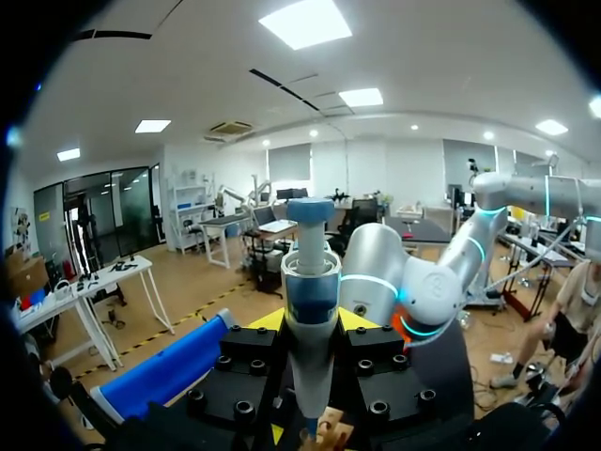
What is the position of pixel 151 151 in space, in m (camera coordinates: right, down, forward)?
(-4.104, -2.154, 3.615)

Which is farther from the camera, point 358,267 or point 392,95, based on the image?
point 392,95

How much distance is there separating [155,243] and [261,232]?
4627 millimetres

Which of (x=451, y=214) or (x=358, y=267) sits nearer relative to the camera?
(x=358, y=267)

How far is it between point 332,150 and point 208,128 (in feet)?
10.842

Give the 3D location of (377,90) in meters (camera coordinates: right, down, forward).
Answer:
(0.924, -1.987, 2.109)

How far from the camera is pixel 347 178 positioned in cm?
517.2

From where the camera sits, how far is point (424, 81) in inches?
64.60

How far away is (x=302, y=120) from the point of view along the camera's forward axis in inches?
143.27

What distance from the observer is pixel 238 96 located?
2205mm

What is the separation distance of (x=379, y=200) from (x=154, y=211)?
5.968 metres

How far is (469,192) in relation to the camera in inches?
151.61

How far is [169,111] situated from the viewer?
2.028 meters

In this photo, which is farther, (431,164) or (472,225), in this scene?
(431,164)

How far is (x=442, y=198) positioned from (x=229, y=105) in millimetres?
5092

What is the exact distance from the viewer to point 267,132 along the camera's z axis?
4044mm

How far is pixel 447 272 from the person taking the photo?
0.810ft

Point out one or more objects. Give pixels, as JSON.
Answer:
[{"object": "pipette", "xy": [310, 283]}]
